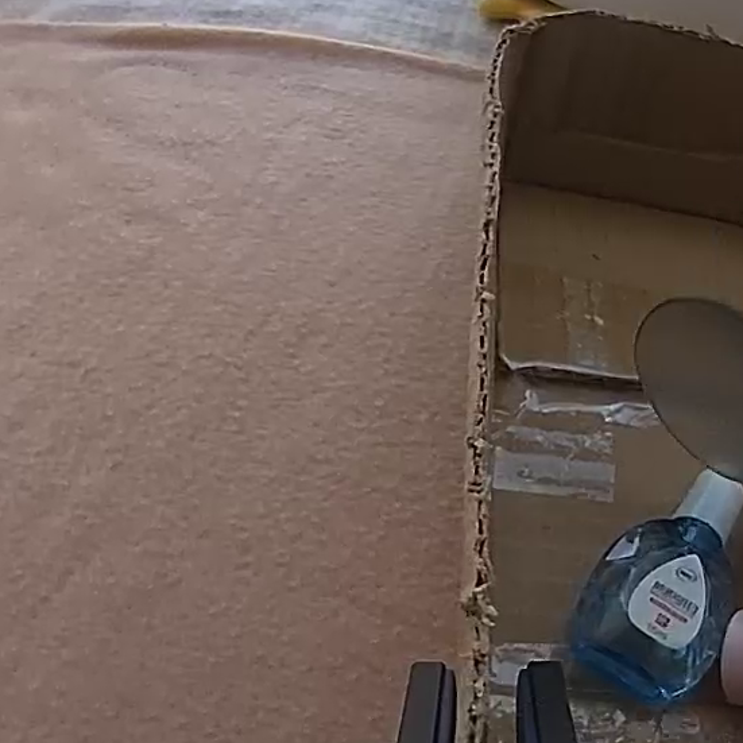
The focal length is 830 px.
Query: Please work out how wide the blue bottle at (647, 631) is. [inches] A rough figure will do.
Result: 1 inch wide.
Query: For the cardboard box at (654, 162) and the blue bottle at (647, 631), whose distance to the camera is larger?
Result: The cardboard box, by depth.
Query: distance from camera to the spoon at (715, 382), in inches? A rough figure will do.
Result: I'd estimate 8 inches.
